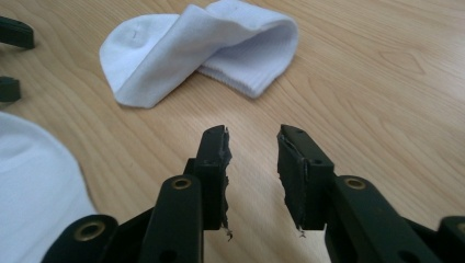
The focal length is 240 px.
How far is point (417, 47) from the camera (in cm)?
16.9
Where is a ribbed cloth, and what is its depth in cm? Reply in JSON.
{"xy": [229, 41], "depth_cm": 15.5}
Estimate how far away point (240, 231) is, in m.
0.129
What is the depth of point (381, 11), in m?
0.190
